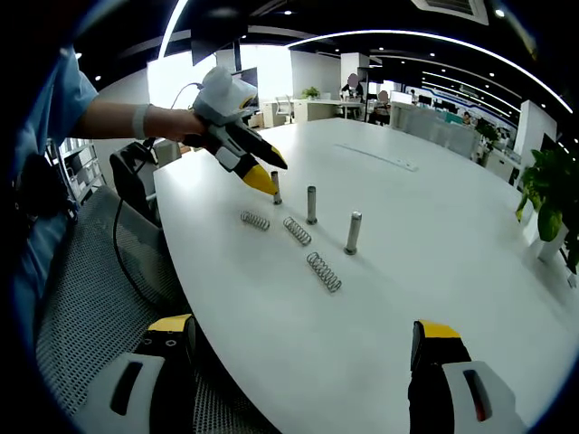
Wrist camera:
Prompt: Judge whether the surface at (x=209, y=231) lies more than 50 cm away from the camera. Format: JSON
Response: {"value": false}

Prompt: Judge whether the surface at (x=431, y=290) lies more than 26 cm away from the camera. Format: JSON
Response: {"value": false}

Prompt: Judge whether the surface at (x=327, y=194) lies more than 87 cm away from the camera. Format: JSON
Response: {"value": false}

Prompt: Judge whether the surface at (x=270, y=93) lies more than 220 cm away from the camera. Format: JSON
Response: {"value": true}

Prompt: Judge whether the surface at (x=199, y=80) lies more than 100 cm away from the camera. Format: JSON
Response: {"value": true}

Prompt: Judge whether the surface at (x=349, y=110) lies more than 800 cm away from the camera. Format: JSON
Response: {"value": false}

